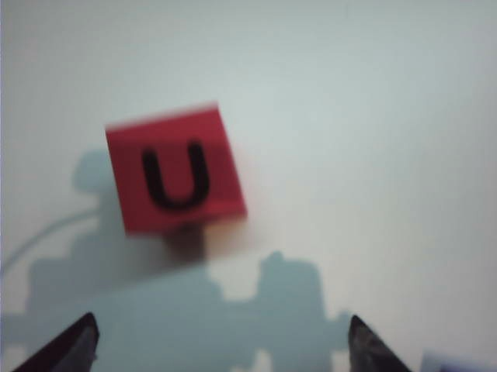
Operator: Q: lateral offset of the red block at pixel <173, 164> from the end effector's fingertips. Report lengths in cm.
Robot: Looks like 2.6 cm to the left.
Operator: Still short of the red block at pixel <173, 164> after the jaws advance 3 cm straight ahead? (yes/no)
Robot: Yes
